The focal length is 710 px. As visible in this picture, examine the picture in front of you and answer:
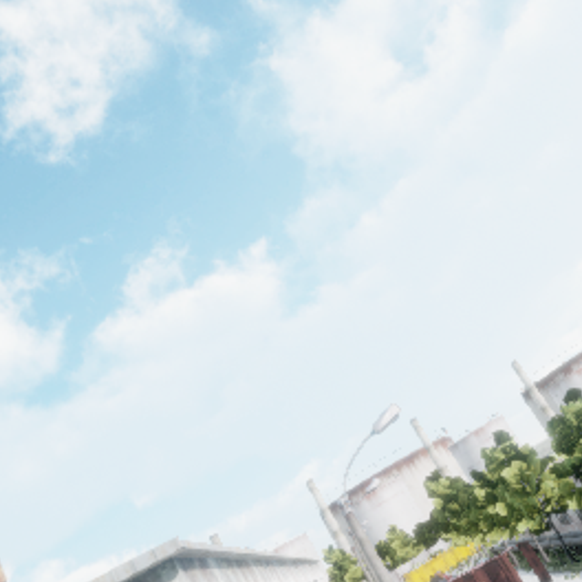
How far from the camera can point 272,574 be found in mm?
35012

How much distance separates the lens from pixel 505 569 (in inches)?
1769

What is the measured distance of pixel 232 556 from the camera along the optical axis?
2531cm

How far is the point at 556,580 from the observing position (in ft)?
146

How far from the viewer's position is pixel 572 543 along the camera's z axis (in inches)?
1889

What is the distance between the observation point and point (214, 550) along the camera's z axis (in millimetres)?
20962
